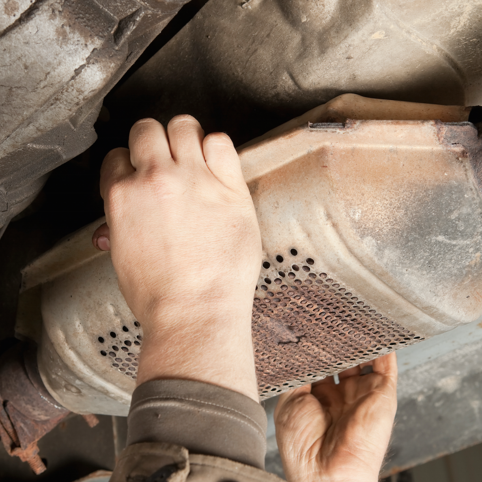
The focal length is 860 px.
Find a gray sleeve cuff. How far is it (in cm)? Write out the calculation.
Location: (200, 419)
Endpoints: (132, 403), (264, 434)
Span in pixels = √((264 − 132)² + (434 − 403)²) = 136 px
True span ≈ 7.6 cm
Depth = focal length × true span ÷ span in pixels = 860 × 7.6 ÷ 136 = 48.1 cm
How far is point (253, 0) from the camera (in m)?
0.613
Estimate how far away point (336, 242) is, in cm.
55.8
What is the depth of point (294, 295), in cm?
59.6
